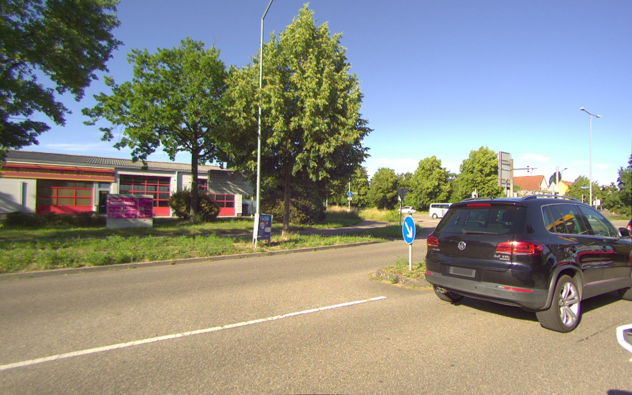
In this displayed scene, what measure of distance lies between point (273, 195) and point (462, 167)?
51375 mm

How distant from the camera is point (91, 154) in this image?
106 ft

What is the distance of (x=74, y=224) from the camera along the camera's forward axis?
643 inches

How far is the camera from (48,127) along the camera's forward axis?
1619cm

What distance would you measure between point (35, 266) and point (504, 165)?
36.6 meters

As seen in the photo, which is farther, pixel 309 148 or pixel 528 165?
pixel 528 165

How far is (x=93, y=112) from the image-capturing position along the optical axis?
17806 millimetres

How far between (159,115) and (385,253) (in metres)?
13.4

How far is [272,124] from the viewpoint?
468 inches

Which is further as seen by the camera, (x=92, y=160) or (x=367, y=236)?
(x=92, y=160)

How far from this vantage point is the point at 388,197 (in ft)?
260

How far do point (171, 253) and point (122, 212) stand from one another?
848 centimetres

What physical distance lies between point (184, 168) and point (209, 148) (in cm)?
1083

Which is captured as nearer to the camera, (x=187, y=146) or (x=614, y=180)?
(x=187, y=146)

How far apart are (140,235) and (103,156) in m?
24.3

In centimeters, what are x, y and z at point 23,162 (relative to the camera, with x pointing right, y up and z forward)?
(-2157, 262, 2370)

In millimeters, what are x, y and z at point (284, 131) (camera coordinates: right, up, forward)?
(-1283, 2465, 12208)

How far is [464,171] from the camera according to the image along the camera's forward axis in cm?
6257

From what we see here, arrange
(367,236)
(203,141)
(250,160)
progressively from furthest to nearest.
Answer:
(203,141), (367,236), (250,160)

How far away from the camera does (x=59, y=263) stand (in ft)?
26.2

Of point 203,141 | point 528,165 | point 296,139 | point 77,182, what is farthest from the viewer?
point 528,165

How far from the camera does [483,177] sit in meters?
59.8

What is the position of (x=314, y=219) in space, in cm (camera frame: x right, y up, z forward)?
(-26, -134, 2360)
